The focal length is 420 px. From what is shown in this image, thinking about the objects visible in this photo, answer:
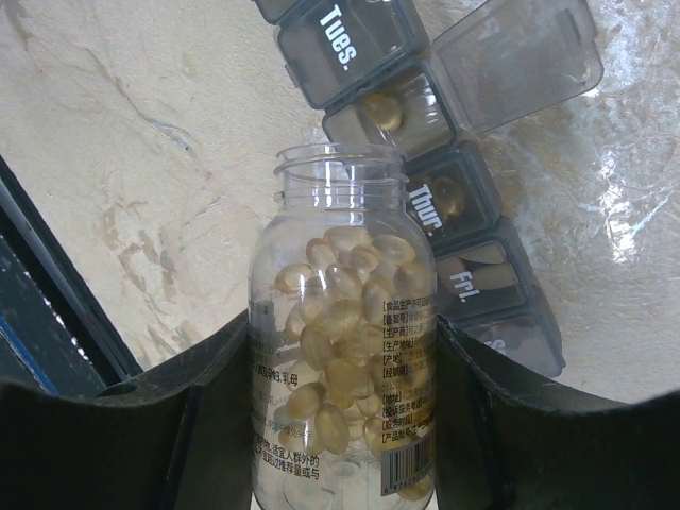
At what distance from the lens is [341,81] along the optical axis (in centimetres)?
12.5

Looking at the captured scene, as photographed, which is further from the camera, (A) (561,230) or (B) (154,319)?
(B) (154,319)

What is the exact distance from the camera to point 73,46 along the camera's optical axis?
0.18m

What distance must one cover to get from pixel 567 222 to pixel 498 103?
47 mm

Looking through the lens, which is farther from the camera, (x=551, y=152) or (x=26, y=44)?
(x=26, y=44)

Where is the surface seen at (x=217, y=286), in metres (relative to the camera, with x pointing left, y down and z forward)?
(0.067, 0.013, 0.213)

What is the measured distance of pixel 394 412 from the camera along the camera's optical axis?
9.8cm

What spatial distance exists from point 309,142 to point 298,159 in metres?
0.06

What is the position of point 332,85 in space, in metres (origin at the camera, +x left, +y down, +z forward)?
(0.005, -0.054, 0.127)

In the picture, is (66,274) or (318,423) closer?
(318,423)

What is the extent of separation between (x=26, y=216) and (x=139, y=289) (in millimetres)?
89

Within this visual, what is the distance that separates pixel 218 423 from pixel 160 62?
0.499ft

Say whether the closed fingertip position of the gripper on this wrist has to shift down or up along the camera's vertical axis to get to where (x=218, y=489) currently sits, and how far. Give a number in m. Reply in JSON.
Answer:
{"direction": "down", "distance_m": 0.029}

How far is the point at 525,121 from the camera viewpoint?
13.4 cm

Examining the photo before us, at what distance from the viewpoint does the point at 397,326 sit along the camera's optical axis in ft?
0.33

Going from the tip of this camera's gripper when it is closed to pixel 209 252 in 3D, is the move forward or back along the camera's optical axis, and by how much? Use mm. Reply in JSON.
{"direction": "forward", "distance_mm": 55}

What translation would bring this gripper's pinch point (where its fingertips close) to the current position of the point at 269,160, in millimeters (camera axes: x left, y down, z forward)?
(31, -59, 23)

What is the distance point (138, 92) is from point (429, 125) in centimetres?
13.2

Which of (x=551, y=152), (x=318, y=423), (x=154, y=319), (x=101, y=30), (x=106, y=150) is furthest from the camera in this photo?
(x=154, y=319)

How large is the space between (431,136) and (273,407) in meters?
0.09

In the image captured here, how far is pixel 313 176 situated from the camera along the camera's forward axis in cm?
10.4

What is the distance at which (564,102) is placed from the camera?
128 mm

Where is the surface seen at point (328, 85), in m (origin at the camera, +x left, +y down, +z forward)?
(0.006, -0.054, 0.127)

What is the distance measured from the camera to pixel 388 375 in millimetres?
98

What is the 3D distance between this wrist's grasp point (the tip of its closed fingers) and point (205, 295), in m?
0.10

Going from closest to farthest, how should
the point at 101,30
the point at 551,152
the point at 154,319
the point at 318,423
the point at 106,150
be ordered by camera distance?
the point at 318,423 → the point at 551,152 → the point at 101,30 → the point at 106,150 → the point at 154,319

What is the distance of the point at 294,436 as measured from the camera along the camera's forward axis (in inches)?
3.79
